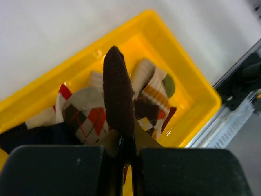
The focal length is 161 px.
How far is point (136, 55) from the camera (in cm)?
35.0
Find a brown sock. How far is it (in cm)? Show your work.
Location: (118, 94)
Edge pixels: (103, 94), (132, 91)
Size in the image = √((132 − 103)² + (94 − 91)²) = 29 px
Physical size ≈ 1.6 cm
Depth = focal length × physical size / size in the image = 161 × 1.6 / 29 = 8.9 cm
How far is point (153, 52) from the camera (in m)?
0.36
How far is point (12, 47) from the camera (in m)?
0.28
